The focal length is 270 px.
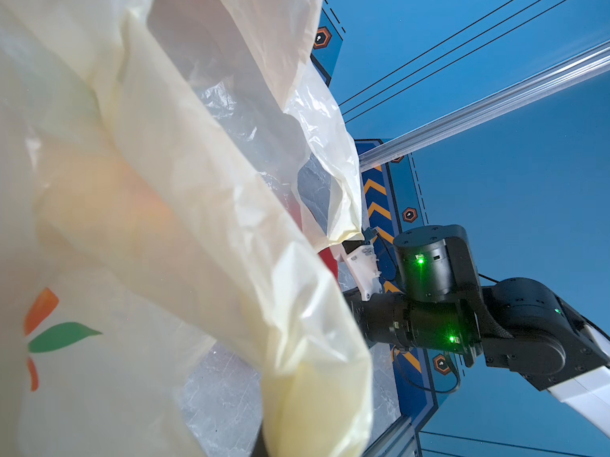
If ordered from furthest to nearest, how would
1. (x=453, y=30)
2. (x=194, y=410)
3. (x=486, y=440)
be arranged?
(x=486, y=440)
(x=453, y=30)
(x=194, y=410)

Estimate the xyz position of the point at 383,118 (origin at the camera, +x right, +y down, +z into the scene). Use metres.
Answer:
(0.226, -0.300, 0.787)

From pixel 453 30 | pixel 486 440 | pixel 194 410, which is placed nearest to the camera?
pixel 194 410

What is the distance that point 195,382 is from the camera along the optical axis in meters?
0.285

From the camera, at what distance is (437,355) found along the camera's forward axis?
73.0 cm

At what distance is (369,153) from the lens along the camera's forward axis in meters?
0.933

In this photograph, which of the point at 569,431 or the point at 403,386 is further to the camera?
the point at 403,386

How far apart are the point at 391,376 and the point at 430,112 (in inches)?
27.07

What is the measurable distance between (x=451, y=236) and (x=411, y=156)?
0.688 metres

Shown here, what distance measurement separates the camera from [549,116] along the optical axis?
0.694 meters

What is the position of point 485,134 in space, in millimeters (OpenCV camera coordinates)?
(500, -246, 767)

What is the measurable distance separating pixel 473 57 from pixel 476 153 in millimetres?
242

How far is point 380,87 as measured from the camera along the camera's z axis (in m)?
0.682

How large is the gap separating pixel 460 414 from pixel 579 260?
43.0 centimetres

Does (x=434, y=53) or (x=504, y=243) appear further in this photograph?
(x=504, y=243)

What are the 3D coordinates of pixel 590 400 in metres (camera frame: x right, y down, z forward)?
(0.242, 0.137, 0.241)

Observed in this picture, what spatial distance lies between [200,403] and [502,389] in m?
0.696

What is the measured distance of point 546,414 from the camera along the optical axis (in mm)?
597

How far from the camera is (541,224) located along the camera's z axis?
66.5 cm

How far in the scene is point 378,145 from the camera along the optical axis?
907mm

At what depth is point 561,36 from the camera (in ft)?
1.970

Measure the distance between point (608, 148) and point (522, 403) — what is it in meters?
0.563

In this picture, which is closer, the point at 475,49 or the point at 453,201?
the point at 475,49
